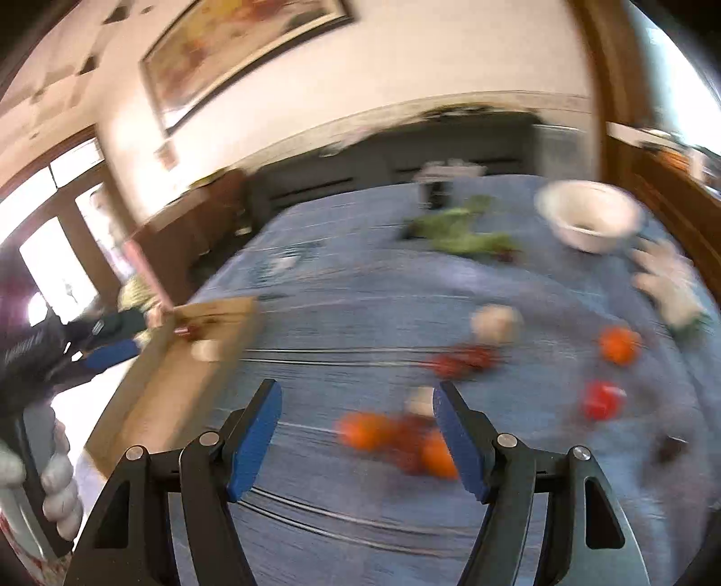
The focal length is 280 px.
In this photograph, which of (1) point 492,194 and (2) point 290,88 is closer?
(1) point 492,194

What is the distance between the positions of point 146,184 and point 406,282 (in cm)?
329.1

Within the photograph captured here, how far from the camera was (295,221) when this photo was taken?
0.638 m

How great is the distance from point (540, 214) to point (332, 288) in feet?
1.173

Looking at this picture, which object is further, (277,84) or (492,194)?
(277,84)

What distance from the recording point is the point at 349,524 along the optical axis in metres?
0.148

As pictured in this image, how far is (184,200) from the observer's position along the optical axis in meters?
1.334

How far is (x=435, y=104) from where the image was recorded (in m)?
1.102

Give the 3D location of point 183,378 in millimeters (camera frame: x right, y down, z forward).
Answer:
(-230, 90, 310)

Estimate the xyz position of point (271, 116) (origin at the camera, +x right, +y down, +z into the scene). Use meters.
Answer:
(-0.555, -1.269, 1.421)

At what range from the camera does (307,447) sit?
8.11 inches

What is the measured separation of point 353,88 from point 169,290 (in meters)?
1.557

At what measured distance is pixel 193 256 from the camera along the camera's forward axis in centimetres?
144.2

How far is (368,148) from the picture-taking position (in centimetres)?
120.2

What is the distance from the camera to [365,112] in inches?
49.37

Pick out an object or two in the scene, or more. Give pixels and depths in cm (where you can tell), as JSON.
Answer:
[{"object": "box", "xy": [193, 374], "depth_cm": 31.2}, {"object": "white glove", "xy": [671, 289]}, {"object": "white bowl", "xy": [586, 221], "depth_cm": 29.0}]

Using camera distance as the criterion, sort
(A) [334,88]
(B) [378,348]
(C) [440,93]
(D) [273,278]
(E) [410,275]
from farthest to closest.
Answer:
(A) [334,88]
(C) [440,93]
(D) [273,278]
(E) [410,275]
(B) [378,348]

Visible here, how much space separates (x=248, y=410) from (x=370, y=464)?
13.0 centimetres
